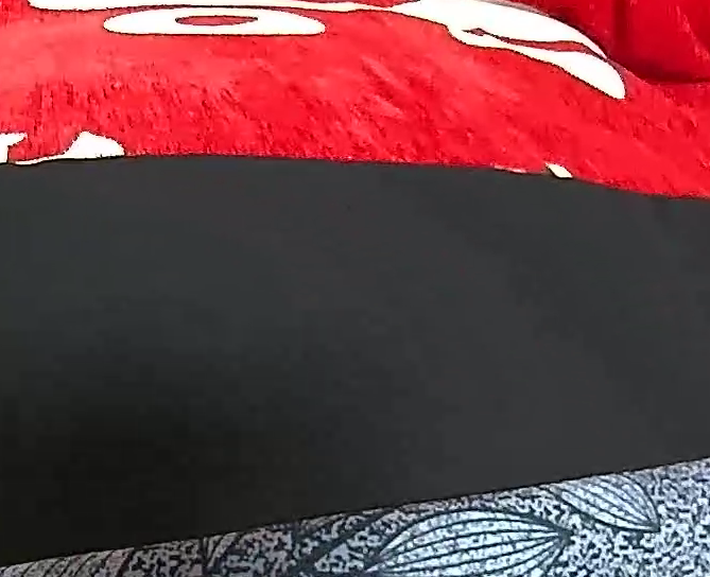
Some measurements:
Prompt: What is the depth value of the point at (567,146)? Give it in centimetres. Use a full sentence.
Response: The point at (567,146) is at a depth of 29 cm.

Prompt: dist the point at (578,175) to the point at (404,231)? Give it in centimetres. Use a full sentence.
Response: The actual distance between the point at (578,175) and the point at (404,231) is close to 14 cm.

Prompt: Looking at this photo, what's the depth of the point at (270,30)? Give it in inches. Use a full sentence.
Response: The point at (270,30) is at a depth of 13 in.

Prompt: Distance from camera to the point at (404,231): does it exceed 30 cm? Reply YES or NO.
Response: NO

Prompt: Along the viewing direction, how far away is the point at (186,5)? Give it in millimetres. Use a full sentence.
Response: Looking through the camera, the point at (186,5) is about 361 mm away.

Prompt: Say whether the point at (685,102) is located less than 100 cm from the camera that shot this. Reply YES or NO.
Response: YES

